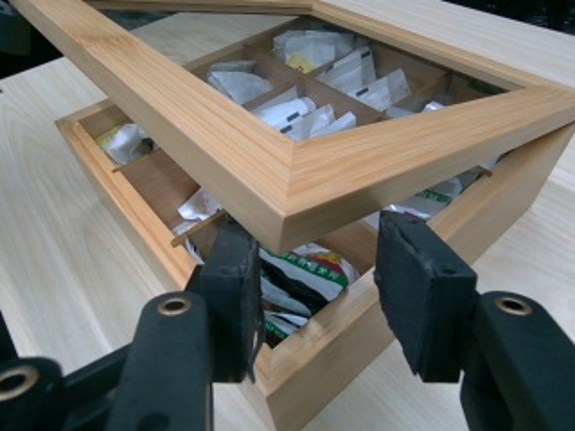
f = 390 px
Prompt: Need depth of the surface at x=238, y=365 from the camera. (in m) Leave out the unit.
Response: 0.075

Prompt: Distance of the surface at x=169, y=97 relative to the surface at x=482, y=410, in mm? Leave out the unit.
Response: 110

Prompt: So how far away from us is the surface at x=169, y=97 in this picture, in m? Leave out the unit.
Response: 0.118

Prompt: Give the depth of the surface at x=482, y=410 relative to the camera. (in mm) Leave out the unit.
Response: 66

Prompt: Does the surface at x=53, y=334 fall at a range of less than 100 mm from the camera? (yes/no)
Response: no

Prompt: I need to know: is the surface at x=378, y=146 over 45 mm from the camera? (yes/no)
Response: yes

